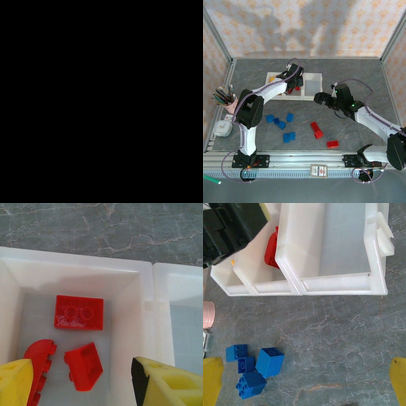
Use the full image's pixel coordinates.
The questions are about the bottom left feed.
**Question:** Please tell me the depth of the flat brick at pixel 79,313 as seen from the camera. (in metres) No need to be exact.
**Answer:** 0.16 m.

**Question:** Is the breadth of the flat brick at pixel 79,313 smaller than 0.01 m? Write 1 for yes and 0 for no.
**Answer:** 0

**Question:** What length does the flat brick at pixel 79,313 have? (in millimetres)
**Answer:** 48 mm.

